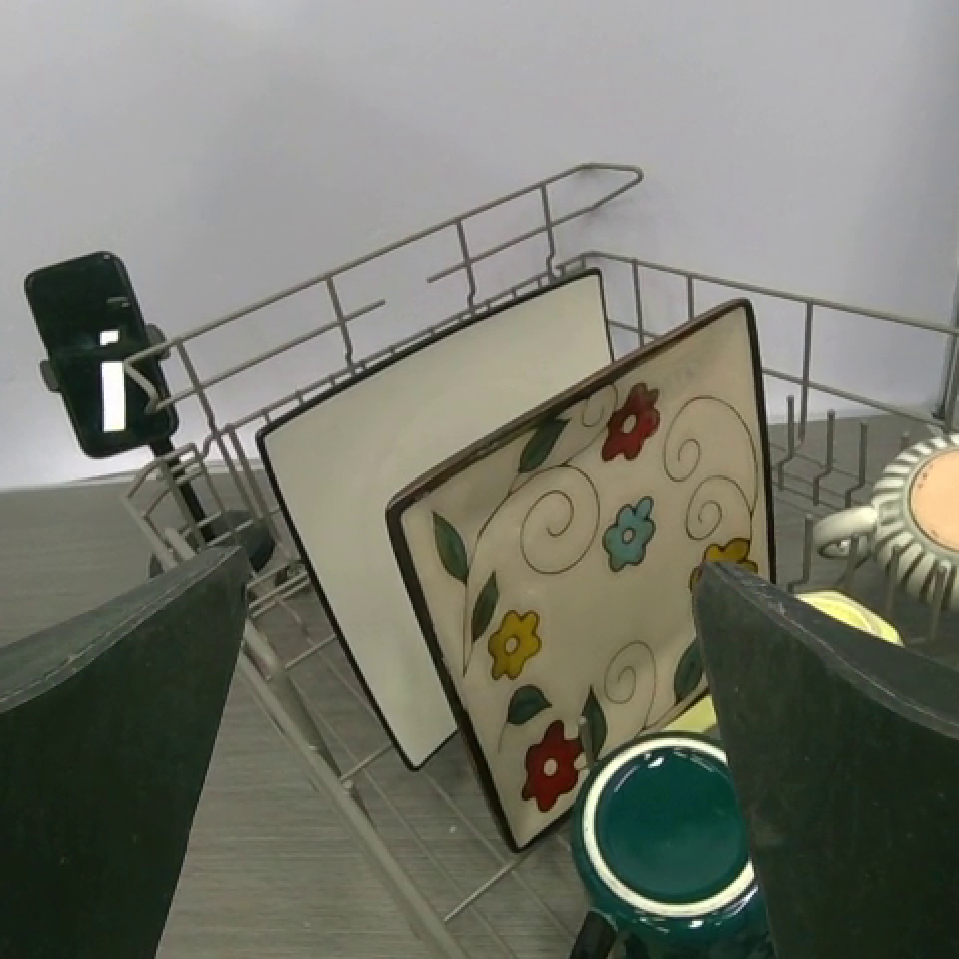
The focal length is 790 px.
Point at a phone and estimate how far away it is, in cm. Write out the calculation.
Position in the image: (83, 299)
Endpoints: (71, 259), (130, 449)
Size in the image = √((130 − 71)² + (449 − 259)²) = 199 px
True size ≈ 14.7 cm
Distance from the camera = focal length × true size ÷ size in the image = 790 × 14.7 ÷ 199 = 58.4 cm
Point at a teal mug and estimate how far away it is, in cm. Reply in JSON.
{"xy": [659, 831], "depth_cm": 29.5}
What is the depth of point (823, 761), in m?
0.092
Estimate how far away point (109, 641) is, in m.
0.097
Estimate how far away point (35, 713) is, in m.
0.081
